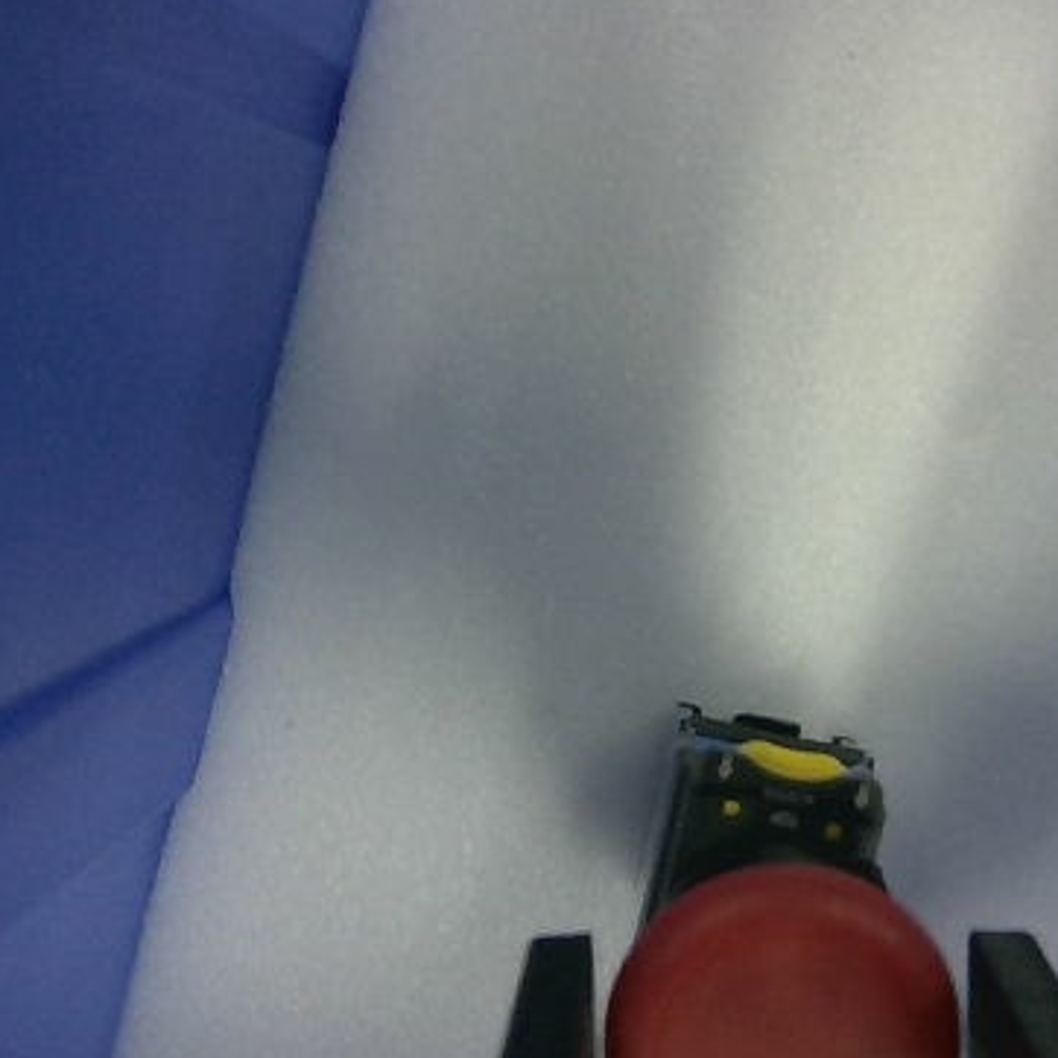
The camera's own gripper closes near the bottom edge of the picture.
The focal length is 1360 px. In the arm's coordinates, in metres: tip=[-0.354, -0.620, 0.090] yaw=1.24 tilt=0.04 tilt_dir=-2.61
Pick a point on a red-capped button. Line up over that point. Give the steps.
Red-capped button: at (784, 1006)
Where the gripper would land: (778, 1012)
Gap right in the image ≈ 0.000 m
Gap up in the image ≈ 0.007 m
Image right, in the arm's axes = (cos(yaw), sin(yaw)) = (cos(1.24), sin(1.24)) = (0.325, 0.946)
Image up, in the arm's axes = (-sin(yaw), cos(yaw)) = (-0.946, 0.325)
Move = gap right * image right + gap up * image up = 0.000 * (0.325, 0.946) + 0.007 * (-0.946, 0.325) = (-0.007, 0.002) m
Goal = tip + move = (-0.354, -0.620) + (-0.007, 0.002) = (-0.361, -0.618) m
Length of the move = sqrt((-0.007)^2 + 0.002^2) = 0.007 m
Lined up before the move (within 0.02 m)? 0.007 < 0.02, so yes
